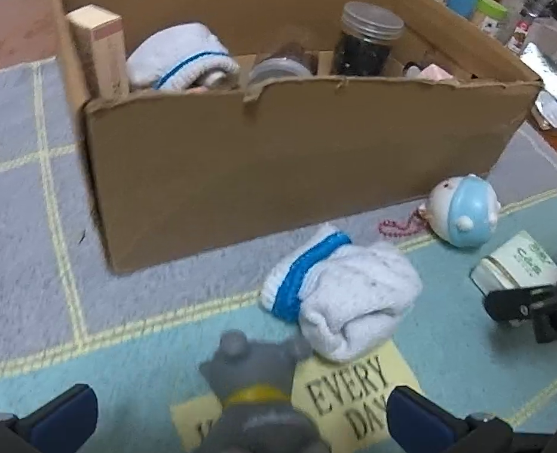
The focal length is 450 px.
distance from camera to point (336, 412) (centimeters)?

About 19.6 cm.

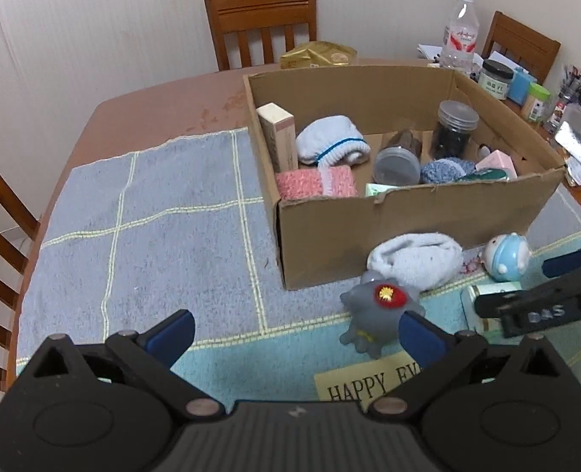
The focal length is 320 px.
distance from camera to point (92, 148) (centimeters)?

About 44.5 cm.

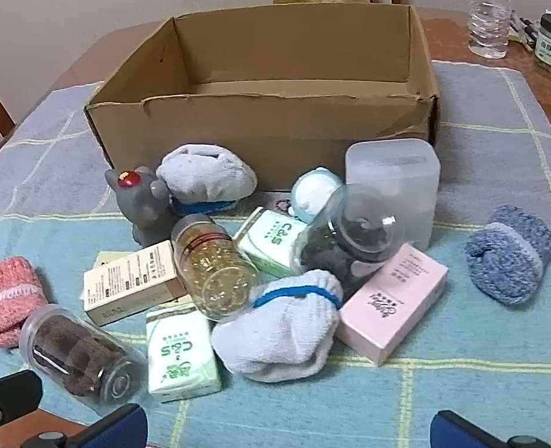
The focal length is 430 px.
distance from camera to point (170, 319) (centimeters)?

About 29.7 cm.

